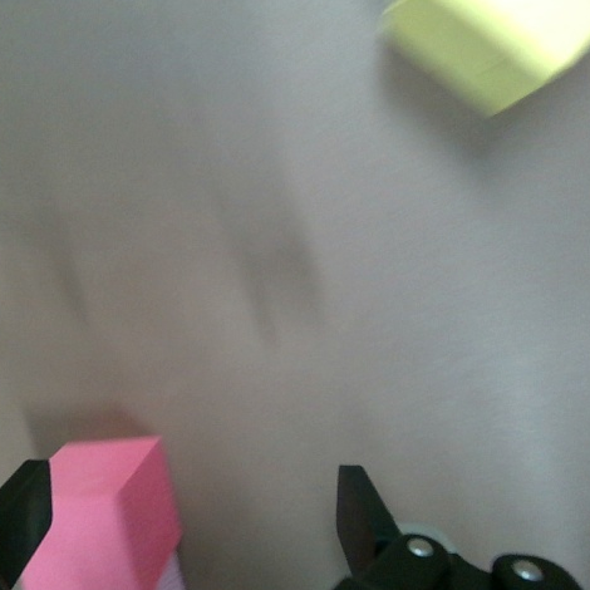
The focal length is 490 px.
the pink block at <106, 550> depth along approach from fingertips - 4 cm
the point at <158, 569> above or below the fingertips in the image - below
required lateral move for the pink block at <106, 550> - left
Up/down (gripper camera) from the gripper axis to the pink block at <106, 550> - down
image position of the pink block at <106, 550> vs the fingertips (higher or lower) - lower
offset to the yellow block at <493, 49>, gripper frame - right by 10 cm, up by 15 cm, forward by 2 cm
